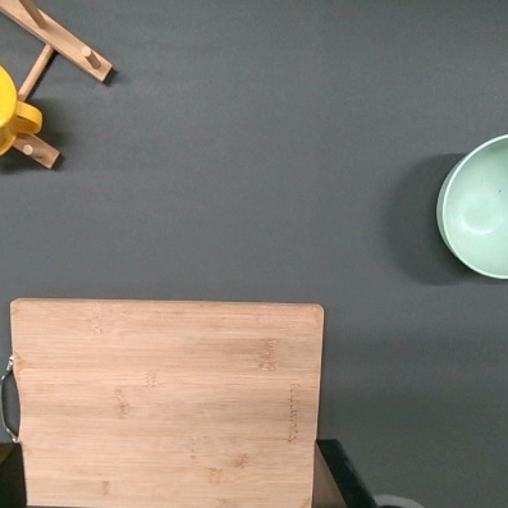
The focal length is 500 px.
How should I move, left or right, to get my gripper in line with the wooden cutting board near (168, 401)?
left
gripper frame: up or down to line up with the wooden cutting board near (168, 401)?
down
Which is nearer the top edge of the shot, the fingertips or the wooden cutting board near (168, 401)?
the wooden cutting board near (168, 401)
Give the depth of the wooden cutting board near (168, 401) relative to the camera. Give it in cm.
53.7
